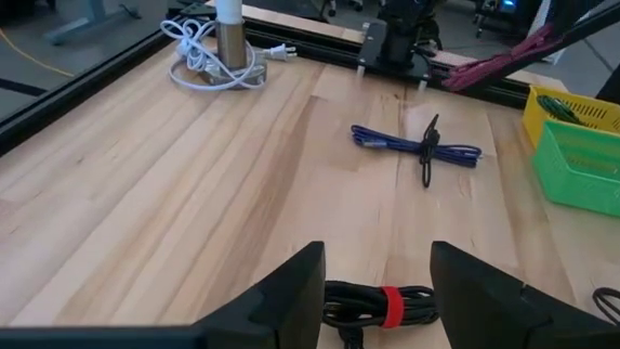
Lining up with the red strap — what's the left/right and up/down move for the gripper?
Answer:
2.4 cm to the right and 10.5 cm down.
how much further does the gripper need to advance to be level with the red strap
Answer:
Looks like 12.1 cm.
